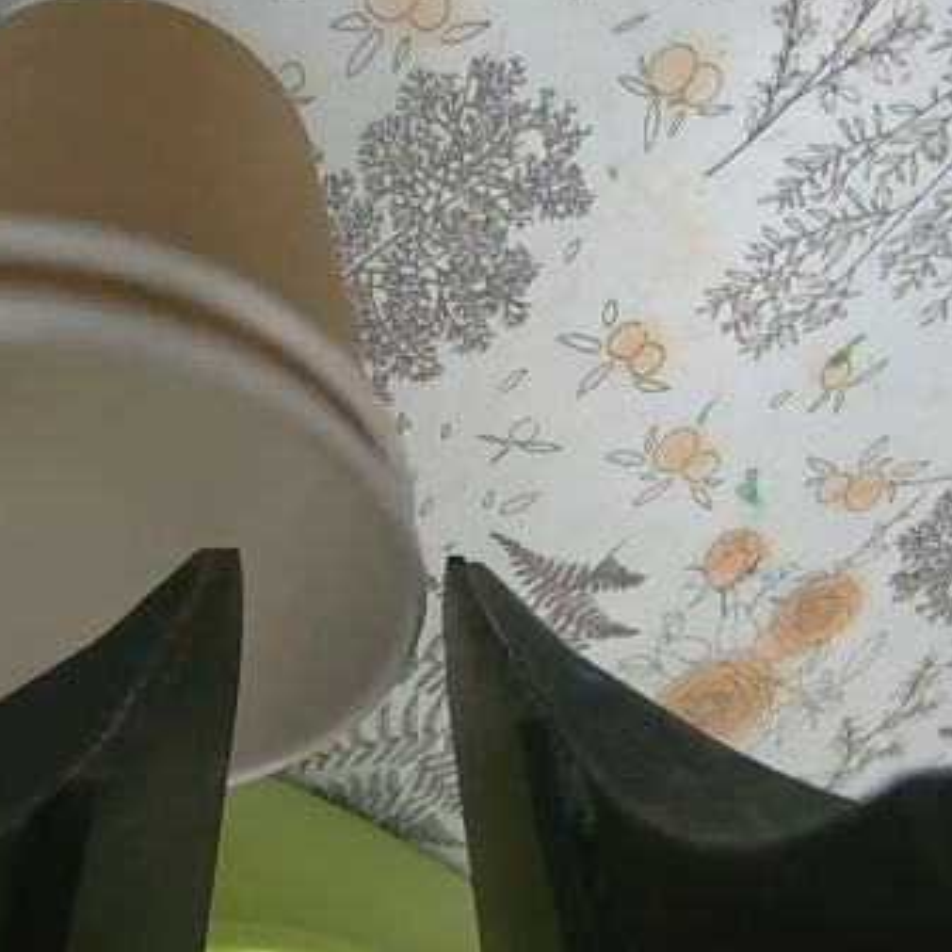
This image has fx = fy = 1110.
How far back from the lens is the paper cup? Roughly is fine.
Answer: The paper cup has a depth from the camera of 12 cm.
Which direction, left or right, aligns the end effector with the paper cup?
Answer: To center on the paper cup, the arm must translate left.
